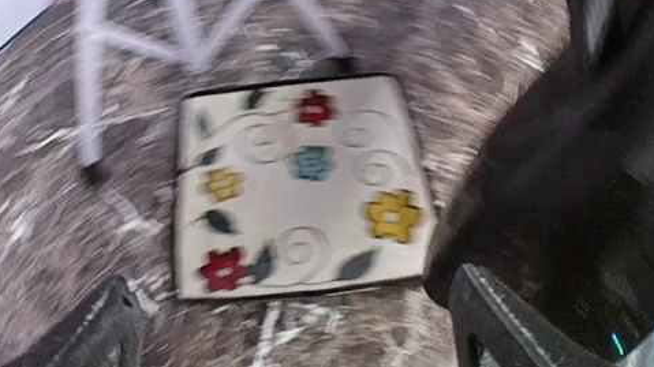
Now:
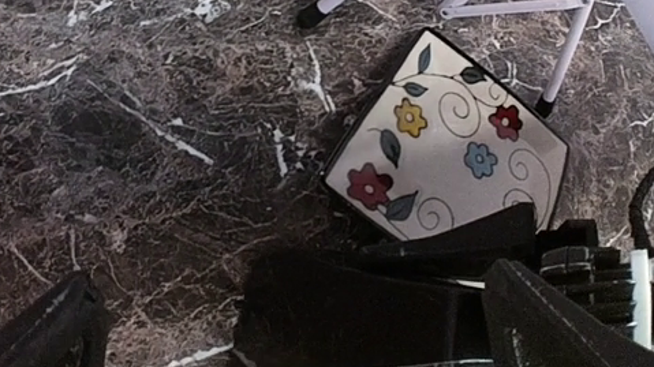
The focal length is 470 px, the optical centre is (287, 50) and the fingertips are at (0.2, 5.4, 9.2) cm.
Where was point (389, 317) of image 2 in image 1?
out of view
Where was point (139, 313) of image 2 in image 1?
out of view
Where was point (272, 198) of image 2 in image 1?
[160, 337]
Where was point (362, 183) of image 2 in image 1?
[216, 272]
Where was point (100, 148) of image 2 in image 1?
out of view
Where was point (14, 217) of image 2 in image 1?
out of view
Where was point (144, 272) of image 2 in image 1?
out of view
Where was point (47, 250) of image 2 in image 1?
out of view
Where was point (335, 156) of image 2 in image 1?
[176, 270]
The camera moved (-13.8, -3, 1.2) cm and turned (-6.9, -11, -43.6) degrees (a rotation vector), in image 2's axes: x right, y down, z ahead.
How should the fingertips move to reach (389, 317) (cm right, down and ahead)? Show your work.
Match in image 1: out of view, so can't triangulate
Estimated depth ≈ 15.7 cm
Right of the camera ≈ 3.9 cm
Down from the camera ≈ 10.2 cm
From the fingertips = (right, down, depth) − fingertips = (3.9, 10.2, 15.7) − (0.2, 5.4, 9.2) = (3.7, 4.8, 6.5) cm
If I closed now, would that point be between the fingertips? no
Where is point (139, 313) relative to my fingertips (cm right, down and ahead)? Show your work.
Match in image 1: out of view, so can't triangulate
Estimated depth ≈ 26.4 cm
Right of the camera ≈ -9.7 cm
Down from the camera ≈ 17.2 cm
From the fingertips = (right, down, depth) − fingertips = (-9.7, 17.2, 26.4) − (0.2, 5.4, 9.2) = (-9.9, 11.8, 17.2) cm
If I closed now, would that point be between the fingertips? no
